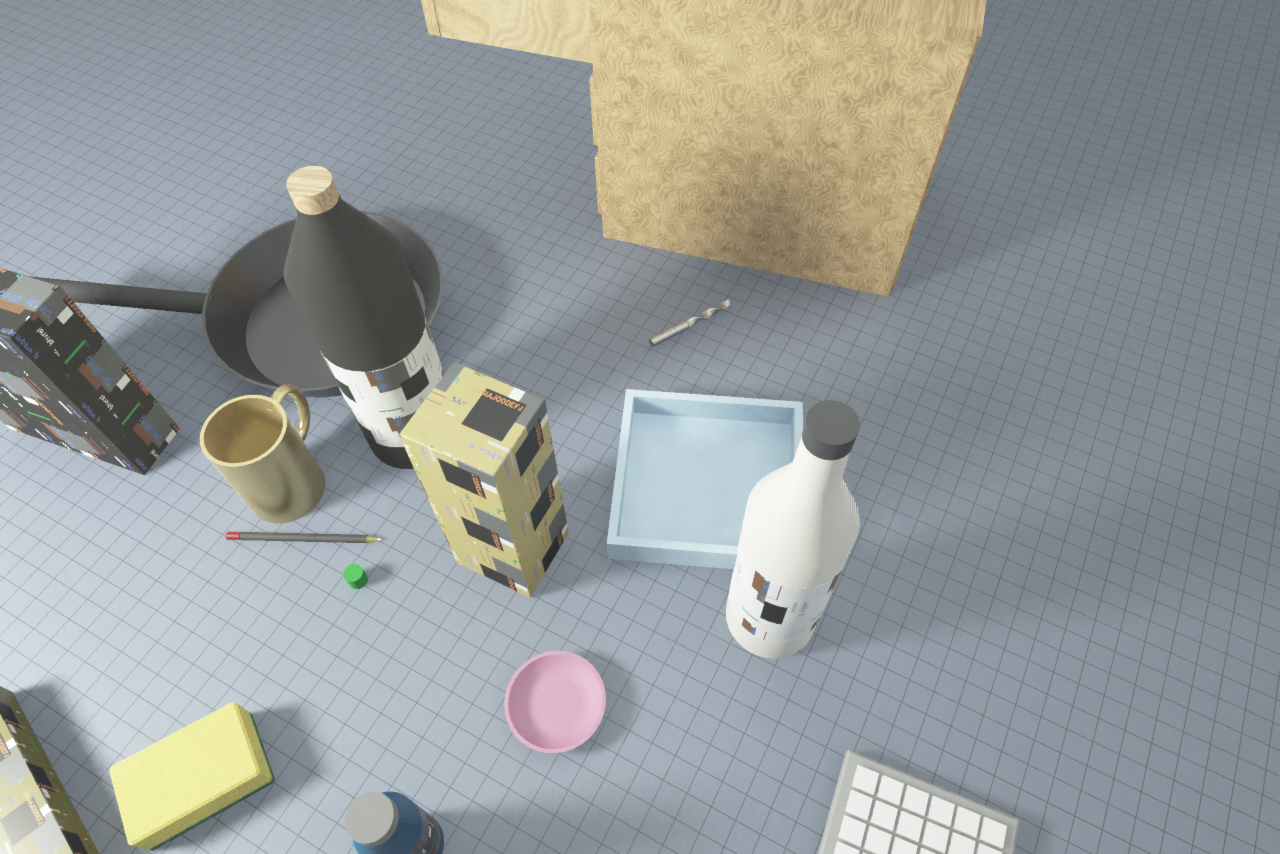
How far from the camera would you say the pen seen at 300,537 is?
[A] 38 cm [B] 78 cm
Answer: [B]
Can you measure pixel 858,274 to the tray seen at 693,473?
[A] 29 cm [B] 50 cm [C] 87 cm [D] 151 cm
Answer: [A]
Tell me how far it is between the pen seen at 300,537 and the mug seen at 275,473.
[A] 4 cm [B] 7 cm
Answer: [B]
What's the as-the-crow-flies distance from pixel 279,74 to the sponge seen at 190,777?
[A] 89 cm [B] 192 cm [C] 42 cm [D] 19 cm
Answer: [A]
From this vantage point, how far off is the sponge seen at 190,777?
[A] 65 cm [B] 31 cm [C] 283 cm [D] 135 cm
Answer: [A]
